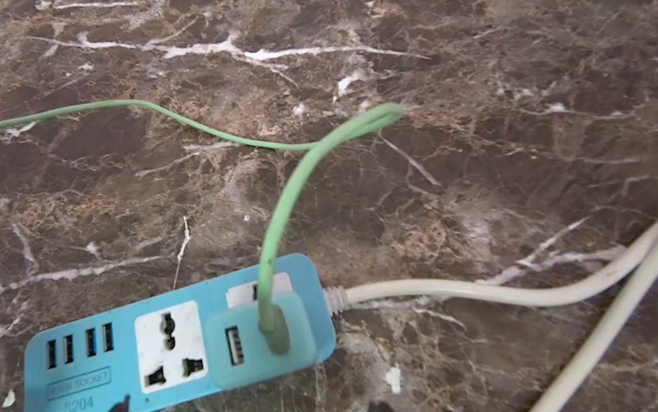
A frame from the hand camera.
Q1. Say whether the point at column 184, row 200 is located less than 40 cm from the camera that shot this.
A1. Yes

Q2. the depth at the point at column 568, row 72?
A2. 28.1 cm

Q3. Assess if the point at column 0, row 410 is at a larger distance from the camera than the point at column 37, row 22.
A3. No

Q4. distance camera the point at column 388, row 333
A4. 22.3 cm

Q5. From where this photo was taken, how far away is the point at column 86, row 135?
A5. 24.7 cm

